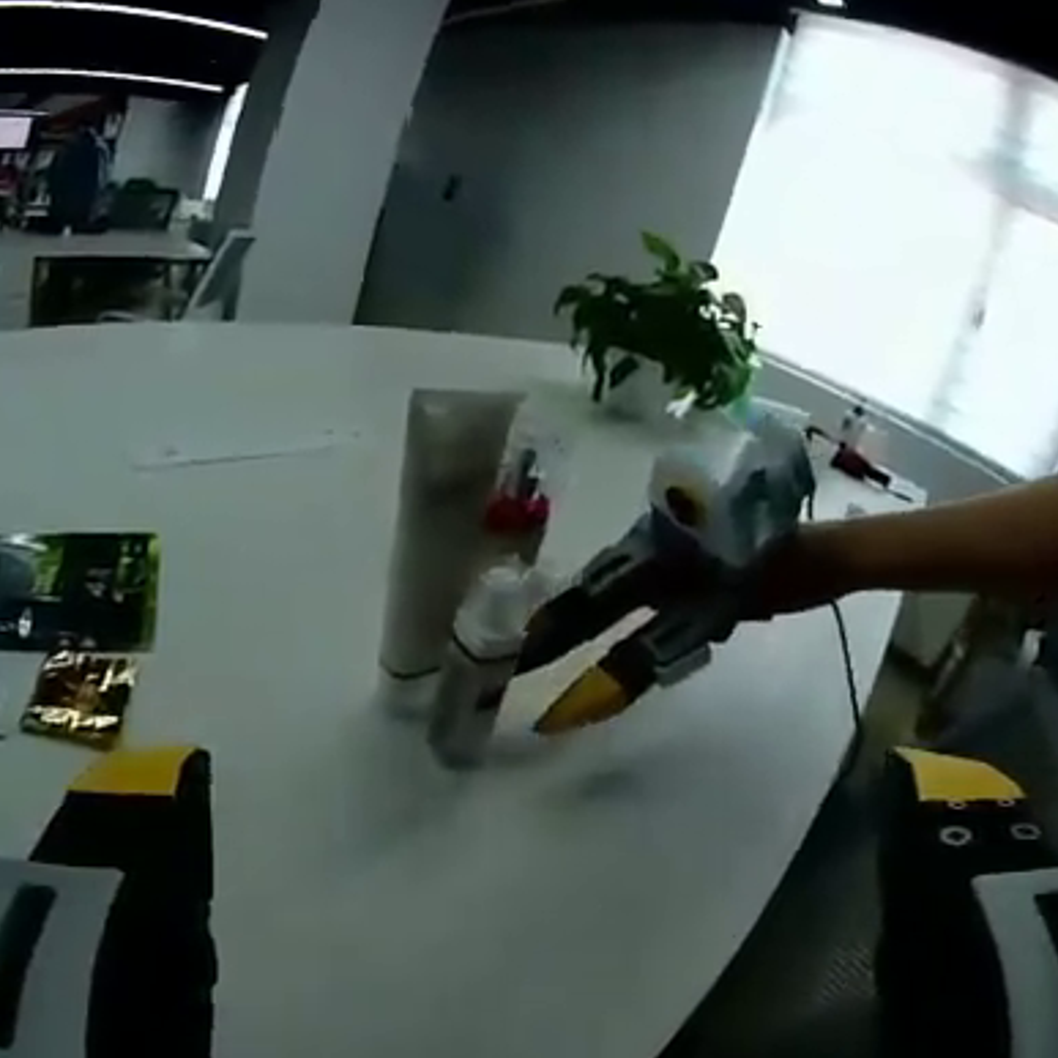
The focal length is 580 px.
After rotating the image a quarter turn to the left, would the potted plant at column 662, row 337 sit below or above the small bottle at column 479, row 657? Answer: above
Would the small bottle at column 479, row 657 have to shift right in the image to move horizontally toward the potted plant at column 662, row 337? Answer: yes
